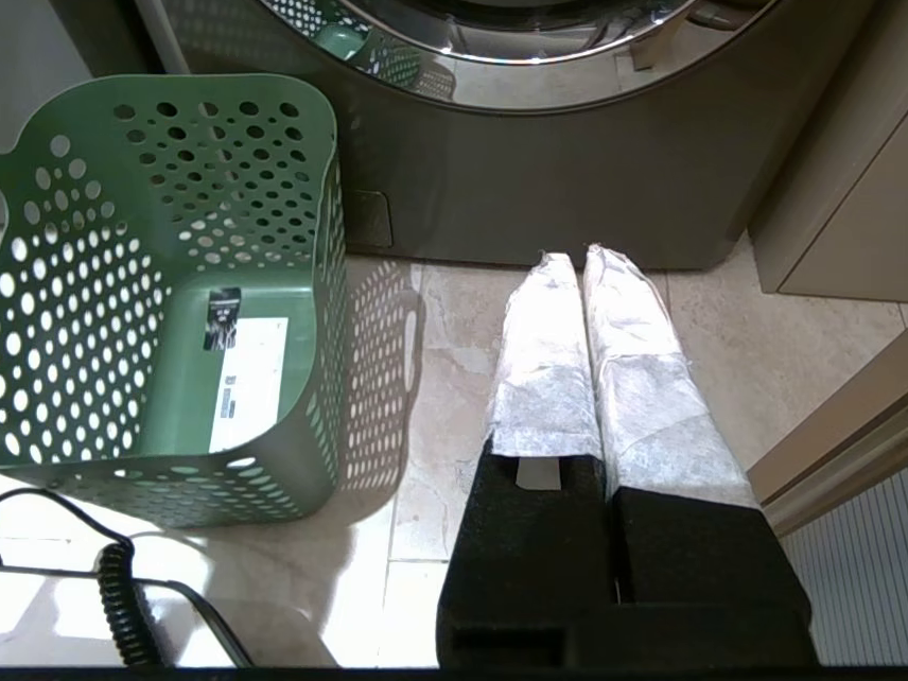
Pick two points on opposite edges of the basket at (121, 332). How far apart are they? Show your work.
True span ≈ 39.5 cm
Edges: (119, 76), (123, 511)
Span in pixels = √((123 - 119)² + (511 - 76)²) = 435 px
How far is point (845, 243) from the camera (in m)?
0.839
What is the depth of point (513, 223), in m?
0.838
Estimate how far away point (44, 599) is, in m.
0.654
